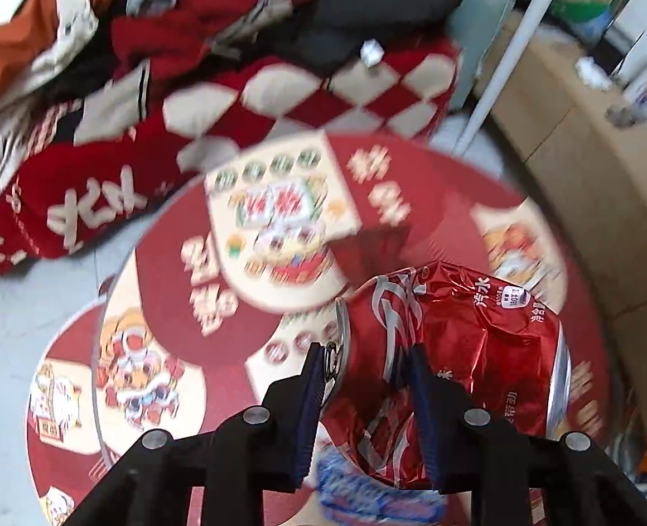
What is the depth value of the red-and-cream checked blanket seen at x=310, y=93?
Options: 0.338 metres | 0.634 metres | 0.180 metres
0.634 metres
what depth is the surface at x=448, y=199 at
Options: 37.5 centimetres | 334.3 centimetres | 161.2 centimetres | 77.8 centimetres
37.5 centimetres
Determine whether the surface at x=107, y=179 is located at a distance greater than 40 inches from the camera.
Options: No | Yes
No
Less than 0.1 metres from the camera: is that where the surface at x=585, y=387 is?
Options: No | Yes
No
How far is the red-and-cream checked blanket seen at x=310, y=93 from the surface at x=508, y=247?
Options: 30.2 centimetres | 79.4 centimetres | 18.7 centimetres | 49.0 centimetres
49.0 centimetres
